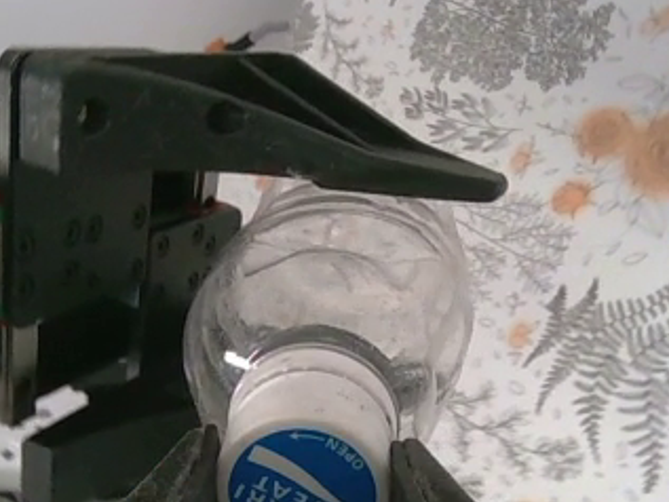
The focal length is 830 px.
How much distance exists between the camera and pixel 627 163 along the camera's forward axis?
452 millimetres

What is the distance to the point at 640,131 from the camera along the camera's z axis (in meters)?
0.453

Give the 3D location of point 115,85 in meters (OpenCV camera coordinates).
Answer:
(-0.048, -0.036, 0.184)

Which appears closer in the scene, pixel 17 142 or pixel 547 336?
pixel 17 142

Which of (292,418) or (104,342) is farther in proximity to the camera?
(104,342)

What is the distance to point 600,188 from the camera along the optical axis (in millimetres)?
458

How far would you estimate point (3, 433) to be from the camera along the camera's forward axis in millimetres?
443

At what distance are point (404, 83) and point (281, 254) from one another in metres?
0.417

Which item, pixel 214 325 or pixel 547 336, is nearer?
pixel 214 325

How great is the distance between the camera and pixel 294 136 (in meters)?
0.199

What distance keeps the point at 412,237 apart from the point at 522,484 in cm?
27.1

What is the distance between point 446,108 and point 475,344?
0.165m

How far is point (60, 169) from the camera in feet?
0.612

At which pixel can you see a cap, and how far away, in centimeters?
(309, 393), 14.0 centimeters

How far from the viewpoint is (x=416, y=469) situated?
126 millimetres

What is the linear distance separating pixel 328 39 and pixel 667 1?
278mm

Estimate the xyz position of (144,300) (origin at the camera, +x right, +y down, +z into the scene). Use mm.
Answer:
(-54, 14, 237)

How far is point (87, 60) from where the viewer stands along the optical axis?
0.603ft
